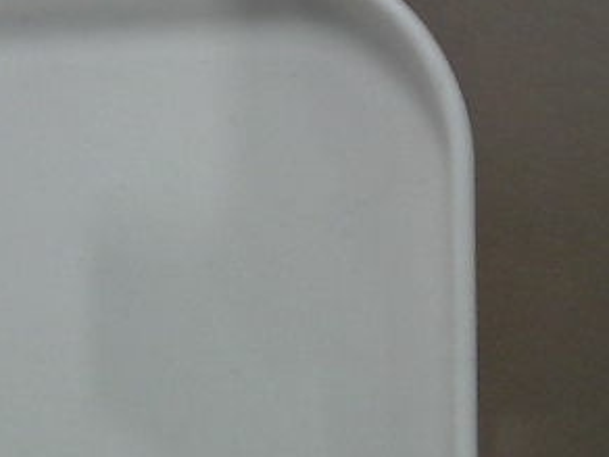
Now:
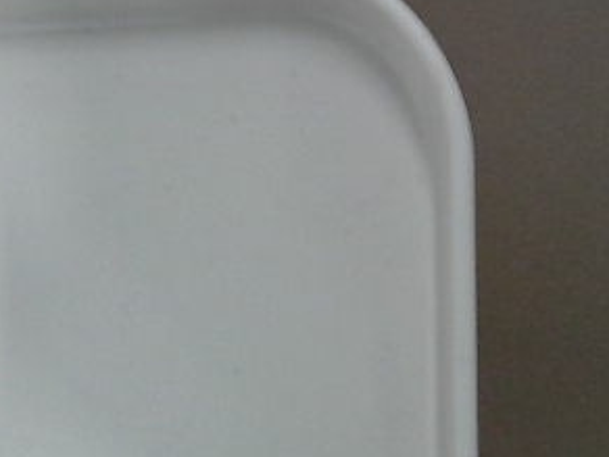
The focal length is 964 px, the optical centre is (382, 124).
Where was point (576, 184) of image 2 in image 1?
out of view
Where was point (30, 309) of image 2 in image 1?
out of view
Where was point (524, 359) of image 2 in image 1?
out of view
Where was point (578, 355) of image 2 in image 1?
out of view
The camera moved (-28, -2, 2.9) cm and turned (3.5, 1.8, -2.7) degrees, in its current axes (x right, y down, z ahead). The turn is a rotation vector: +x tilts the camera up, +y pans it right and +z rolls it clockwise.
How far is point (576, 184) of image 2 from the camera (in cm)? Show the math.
In image 1: out of view, so can't triangulate
Depth: about 22.4 cm
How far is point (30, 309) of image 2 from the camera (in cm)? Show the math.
In image 1: out of view, so can't triangulate
Depth: about 21.9 cm
